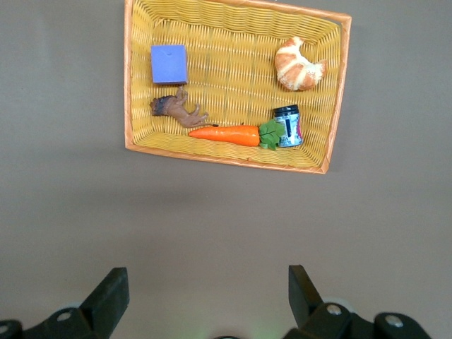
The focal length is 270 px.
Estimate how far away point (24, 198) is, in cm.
59.4
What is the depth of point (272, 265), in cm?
63.8
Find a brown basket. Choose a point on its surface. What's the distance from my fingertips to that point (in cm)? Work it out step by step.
Where the fingertips would meet: at (209, 270), depth ≈ 16.4 cm
Brown basket: at (233, 38), depth ≈ 53.5 cm
Forward = object depth - fingertip depth = 53.5 - 16.4 = 37.1 cm
Right of the fingertips ≈ 2.2 cm
Down from the fingertips ≈ -32.0 cm
Straight-line distance = √(forward² + right² + down²) = √(37.1² + 2.2² + (-32.0)²) = 49.0 cm
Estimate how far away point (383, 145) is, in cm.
58.4
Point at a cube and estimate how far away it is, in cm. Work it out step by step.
Location: (168, 58)
Edge pixels: (169, 45), (169, 84)
Size in the image = 84 - 45 = 39 px
True size ≈ 6.6 cm
Distance from the camera = focal length · true size / size in the image = 270 · 6.6 / 39 = 45.7 cm
